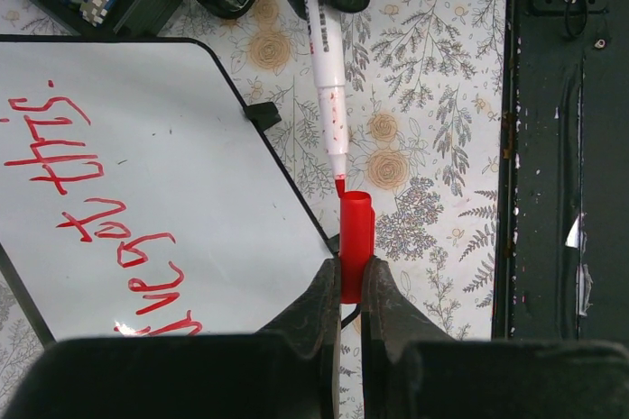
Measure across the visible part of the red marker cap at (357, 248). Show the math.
Physical span ≈ 3.8 cm
Opposite edges: (355, 191), (360, 301)
Apparent span = √((360 − 355)² + (301 − 191)²) = 110 px
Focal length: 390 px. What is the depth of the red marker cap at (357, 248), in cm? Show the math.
Depth = focal length × physical span ÷ apparent span = 390 × 3.8 ÷ 110 = 13.5 cm
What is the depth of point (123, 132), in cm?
28.5
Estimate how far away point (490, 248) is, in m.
0.375
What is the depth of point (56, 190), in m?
0.243
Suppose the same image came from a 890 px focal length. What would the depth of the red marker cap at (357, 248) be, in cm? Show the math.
Depth = focal length × physical span ÷ apparent span = 890 × 3.8 ÷ 110 = 30.7 cm
